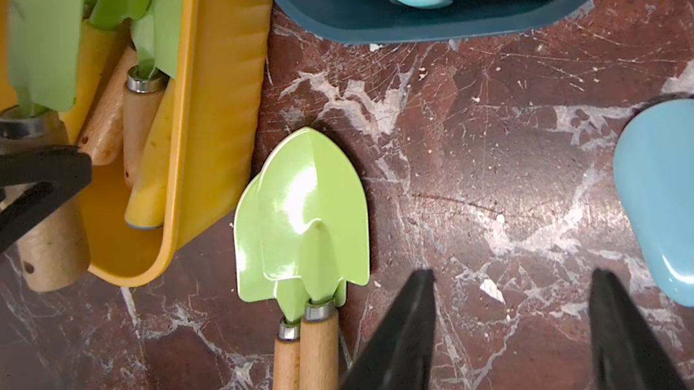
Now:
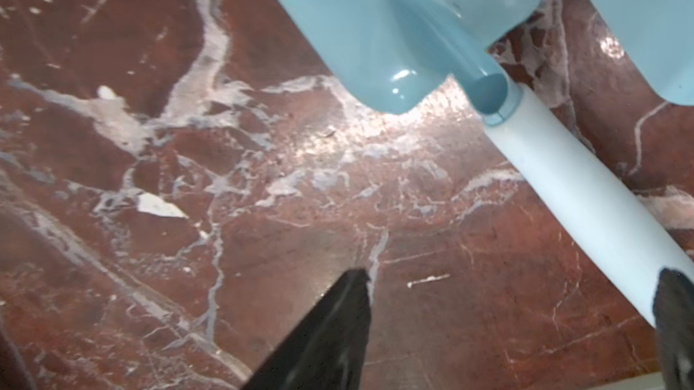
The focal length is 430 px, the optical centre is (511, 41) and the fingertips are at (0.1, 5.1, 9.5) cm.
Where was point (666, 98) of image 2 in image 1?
out of view
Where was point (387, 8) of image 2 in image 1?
out of view
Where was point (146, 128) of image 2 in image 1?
[510, 244]
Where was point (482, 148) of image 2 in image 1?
out of view
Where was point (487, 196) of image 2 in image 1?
out of view
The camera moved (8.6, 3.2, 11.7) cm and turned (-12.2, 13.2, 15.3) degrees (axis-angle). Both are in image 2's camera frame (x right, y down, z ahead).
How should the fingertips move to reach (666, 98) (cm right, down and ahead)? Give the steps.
In image 1: out of view, so can't triangulate
Depth by eye: about 13.2 cm
Right of the camera: about 4.8 cm
Down from the camera: about 1.6 cm
Offset = (right, down, depth) - fingertips = (4.8, 1.6, 13.2) - (0.1, 5.1, 9.5) = (4.7, -3.5, 3.7) cm
Is that point where the fingertips would close? no
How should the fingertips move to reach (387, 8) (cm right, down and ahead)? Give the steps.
In image 1: out of view, so can't triangulate
Depth by eye: about 10.9 cm
Right of the camera = (x - centre x) * depth / focal length = (387 - 511) * 10.9 / 430 = -3.1 cm
Down from the camera = (y - centre y) * depth / focal length = (8 - 41) * 10.9 / 430 = -0.8 cm
Offset = (right, down, depth) - fingertips = (-3.1, -0.8, 10.9) - (0.1, 5.1, 9.5) = (-3.2, -5.9, 1.4) cm
Is that point where the fingertips would close? no
